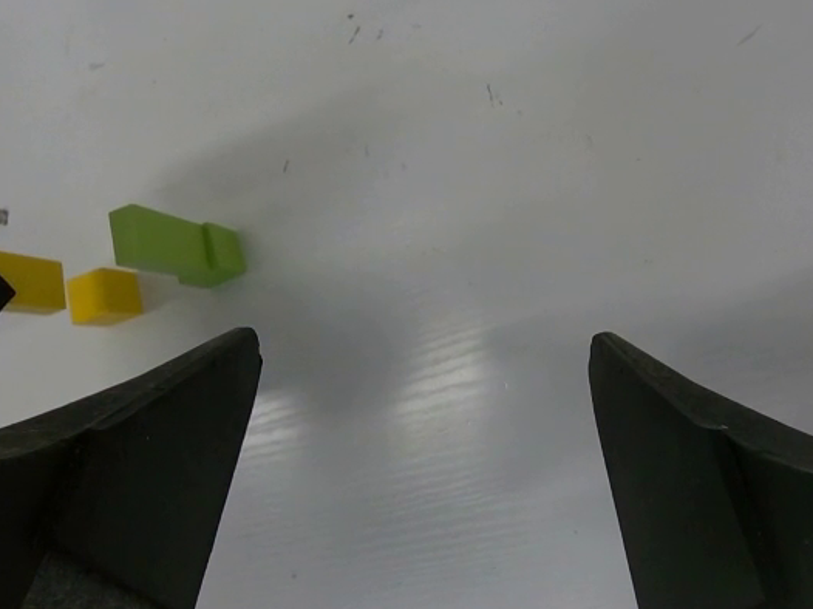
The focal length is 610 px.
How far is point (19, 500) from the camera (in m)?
0.07
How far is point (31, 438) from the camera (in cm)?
8.0
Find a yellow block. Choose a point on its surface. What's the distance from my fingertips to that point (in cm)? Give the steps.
Where the fingertips would meet: at (420, 345), depth ≈ 14.9 cm
Yellow block: at (102, 295), depth ≈ 31.8 cm
Forward = object depth − fingertip depth = 31.8 − 14.9 = 16.9 cm
Right of the fingertips ≈ -17.5 cm
Down from the fingertips ≈ -0.4 cm
Distance = √(forward² + right² + down²) = √(16.9² + (-17.5)² + (-0.4)²) = 24.3 cm
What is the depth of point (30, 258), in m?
0.28
